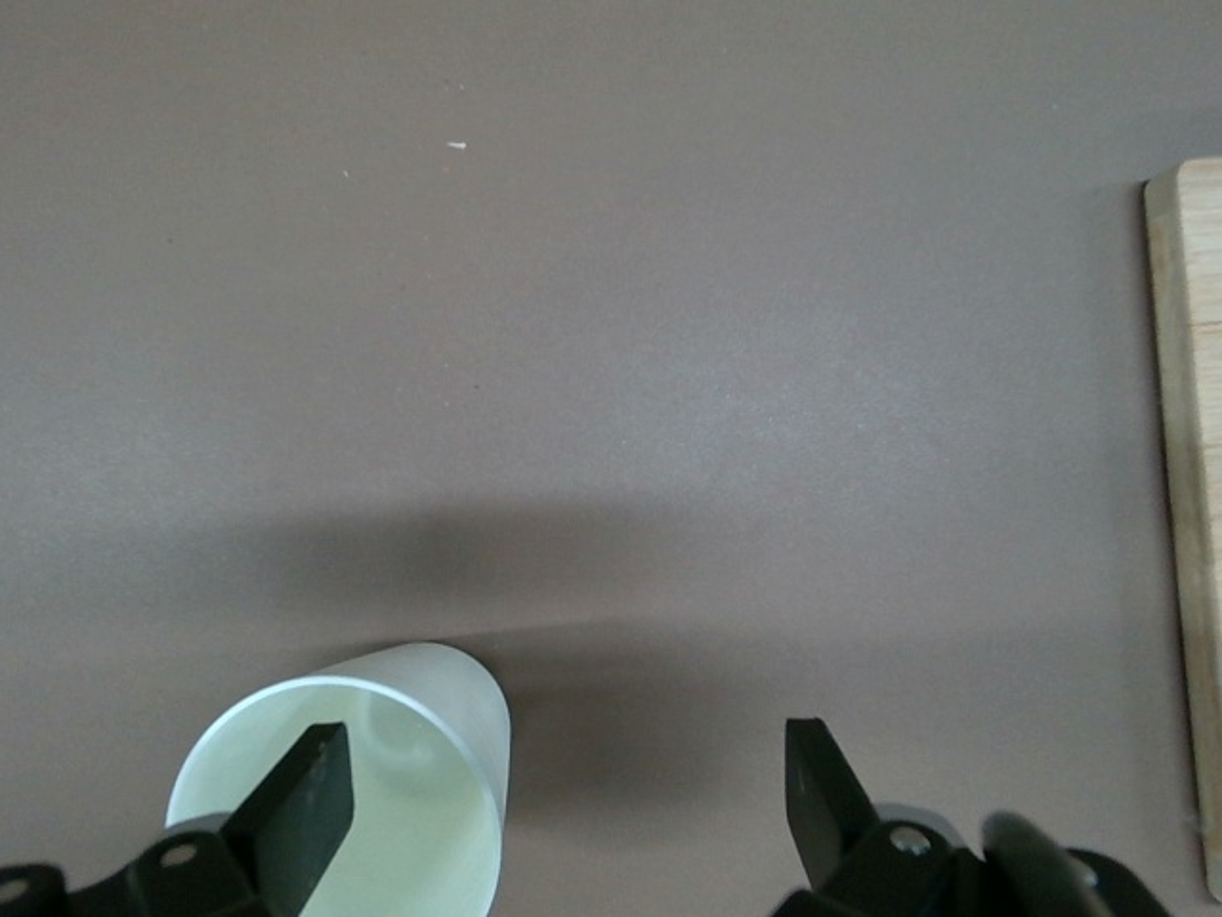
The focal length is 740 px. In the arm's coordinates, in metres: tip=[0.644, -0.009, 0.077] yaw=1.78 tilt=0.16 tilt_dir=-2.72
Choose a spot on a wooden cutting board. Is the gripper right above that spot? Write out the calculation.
Wooden cutting board: pixel (1188, 480)
Going straight down, the gripper lands at: (589, 650)
Error right in the picture ≈ 0.192 m
Error up in the picture ≈ 0.053 m
Picture right, in the arm's axes = (cos(yaw), sin(yaw)) = (cos(1.78), sin(1.78)) = (-0.208, 0.978)
Picture up, in the arm's axes = (-sin(yaw), cos(yaw)) = (-0.978, -0.208)
Move = error right × picture right + error up × picture up = 0.192 × (-0.208, 0.978) + 0.053 × (-0.978, -0.208) = (-0.092, 0.177) m
New position = tip + move = (0.644, -0.009) + (-0.092, 0.177) = (0.552, 0.168) m
Length of the move = √((-0.092)² + 0.177²) = 0.199 m
Lined up (within 0.02 m)? 0.199 ≥ 0.02, so no
